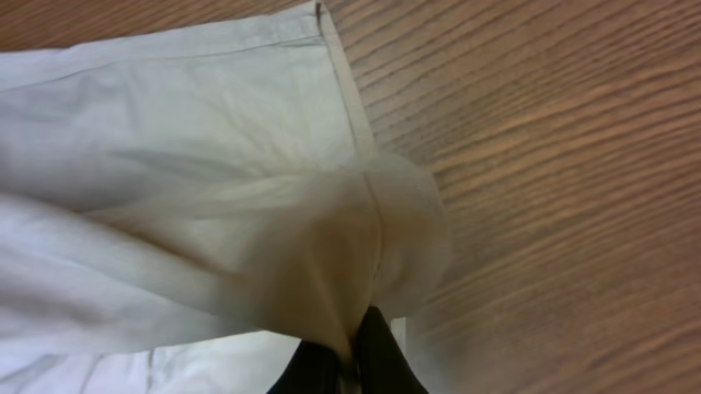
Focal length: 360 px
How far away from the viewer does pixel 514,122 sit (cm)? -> 23
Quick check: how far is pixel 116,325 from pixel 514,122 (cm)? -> 30
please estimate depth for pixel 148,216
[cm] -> 24
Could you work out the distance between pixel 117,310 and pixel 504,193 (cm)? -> 27
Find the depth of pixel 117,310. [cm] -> 24
